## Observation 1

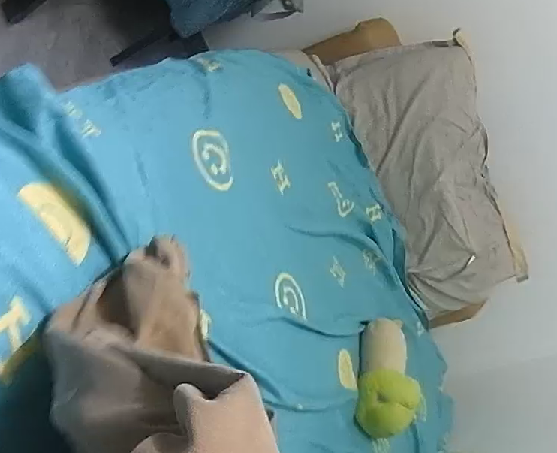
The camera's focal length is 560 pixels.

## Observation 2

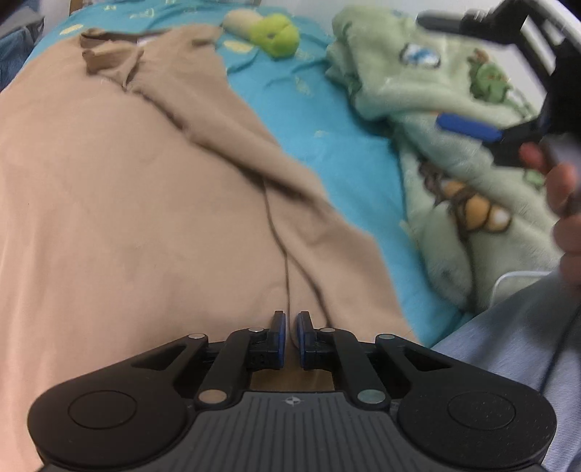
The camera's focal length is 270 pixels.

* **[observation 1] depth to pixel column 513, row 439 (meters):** 1.34
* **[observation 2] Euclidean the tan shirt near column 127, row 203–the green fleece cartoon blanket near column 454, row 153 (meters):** 0.37
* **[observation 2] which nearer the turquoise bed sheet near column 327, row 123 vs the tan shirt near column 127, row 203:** tan shirt
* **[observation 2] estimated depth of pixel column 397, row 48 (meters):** 0.32
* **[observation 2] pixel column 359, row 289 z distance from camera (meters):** 0.19
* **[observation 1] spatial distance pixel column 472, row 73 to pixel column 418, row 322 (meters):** 0.64
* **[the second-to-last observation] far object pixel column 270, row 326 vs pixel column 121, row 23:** pixel column 121, row 23
